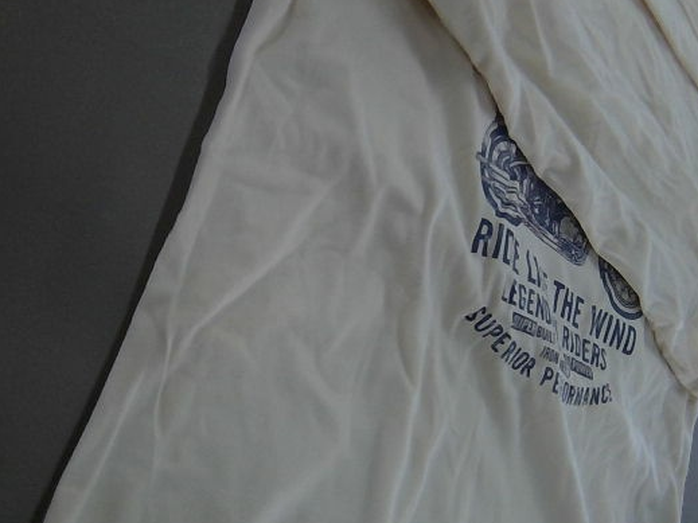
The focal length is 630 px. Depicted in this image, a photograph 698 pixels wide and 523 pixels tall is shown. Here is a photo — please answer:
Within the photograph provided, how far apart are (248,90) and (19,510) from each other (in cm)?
15.1

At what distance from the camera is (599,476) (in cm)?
35.2

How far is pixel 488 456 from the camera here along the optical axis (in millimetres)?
295

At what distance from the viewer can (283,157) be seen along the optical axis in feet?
0.748

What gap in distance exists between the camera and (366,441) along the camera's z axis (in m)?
0.249

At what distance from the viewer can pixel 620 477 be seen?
0.366 meters

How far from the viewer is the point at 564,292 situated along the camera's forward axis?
1.124 feet

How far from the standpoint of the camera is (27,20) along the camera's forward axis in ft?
0.583

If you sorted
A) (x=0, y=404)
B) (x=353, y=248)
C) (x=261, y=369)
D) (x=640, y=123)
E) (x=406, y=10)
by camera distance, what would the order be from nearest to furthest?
1. (x=0, y=404)
2. (x=261, y=369)
3. (x=353, y=248)
4. (x=406, y=10)
5. (x=640, y=123)

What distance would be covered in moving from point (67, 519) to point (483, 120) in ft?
0.768

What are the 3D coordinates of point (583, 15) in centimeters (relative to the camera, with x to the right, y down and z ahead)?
(12.9, -13.5, 35.6)

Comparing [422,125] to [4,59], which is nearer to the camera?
[4,59]

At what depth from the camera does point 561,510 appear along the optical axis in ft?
1.067

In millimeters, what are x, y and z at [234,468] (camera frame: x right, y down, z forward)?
(-40, 72, 213)

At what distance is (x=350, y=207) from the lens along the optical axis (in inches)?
9.65

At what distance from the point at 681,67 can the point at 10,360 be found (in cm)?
43.2

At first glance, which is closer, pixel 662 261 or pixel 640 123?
pixel 640 123

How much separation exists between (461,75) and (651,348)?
0.216 meters

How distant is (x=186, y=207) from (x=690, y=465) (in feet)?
1.313

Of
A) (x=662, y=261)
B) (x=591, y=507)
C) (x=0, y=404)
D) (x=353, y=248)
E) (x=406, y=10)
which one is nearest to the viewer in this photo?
(x=0, y=404)

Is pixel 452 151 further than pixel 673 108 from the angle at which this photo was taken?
No

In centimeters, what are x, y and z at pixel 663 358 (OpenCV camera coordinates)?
(19.7, 6.1, 39.9)

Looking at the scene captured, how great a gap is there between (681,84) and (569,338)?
202mm
